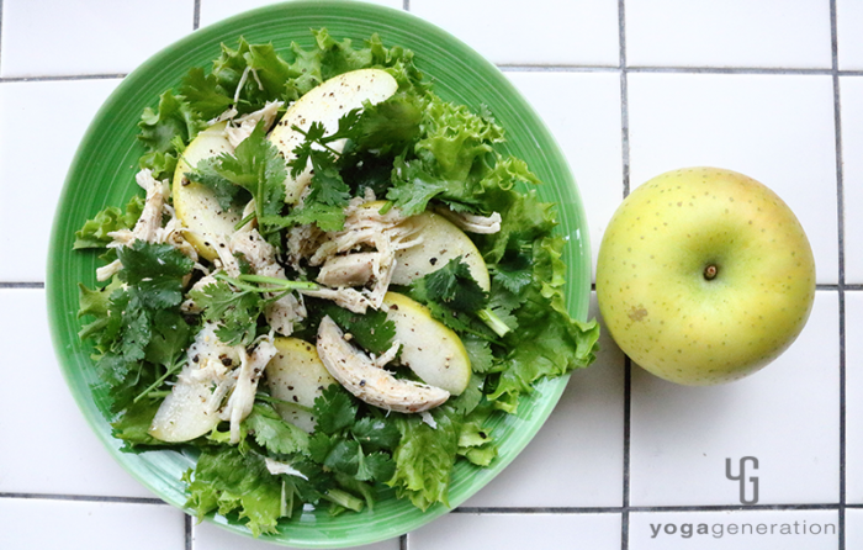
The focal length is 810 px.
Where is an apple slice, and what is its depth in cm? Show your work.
Position in the image: (201, 196)
Opposite edges: (201, 132), (204, 257)
Apparent size = √((204 − 201)² + (257 − 132)²) = 125 px
Actual size ≈ 5.3 cm
Distance from the camera = focal length × actual size ÷ apparent size = 810 × 5.3 ÷ 125 = 34.3 cm
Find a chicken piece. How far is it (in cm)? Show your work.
Position in the image: (371, 375)
Opposite edges: (317, 342), (429, 408)
Apparent size = √((429 − 317)² + (408 − 342)²) = 130 px
Actual size ≈ 5.4 cm
Distance from the camera = focal length × actual size ÷ apparent size = 810 × 5.4 ÷ 130 = 33.6 cm
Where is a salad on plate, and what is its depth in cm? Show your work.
Position in the image: (322, 284)
Opposite edges: (96, 369), (548, 202)
Apparent size = √((548 − 96)² + (369 − 202)²) = 482 px
Actual size ≈ 20.5 cm
Distance from the camera = focal length × actual size ÷ apparent size = 810 × 20.5 ÷ 482 = 34.5 cm
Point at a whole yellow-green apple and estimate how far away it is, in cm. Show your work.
Position in the image: (705, 276)
Opposite edges: (597, 266), (814, 286)
Apparent size = √((814 − 597)² + (286 − 266)²) = 218 px
Actual size ≈ 8.7 cm
Distance from the camera = focal length × actual size ÷ apparent size = 810 × 8.7 ÷ 218 = 32.3 cm
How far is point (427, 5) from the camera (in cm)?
38.5
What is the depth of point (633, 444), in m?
0.39
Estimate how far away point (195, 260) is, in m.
0.35
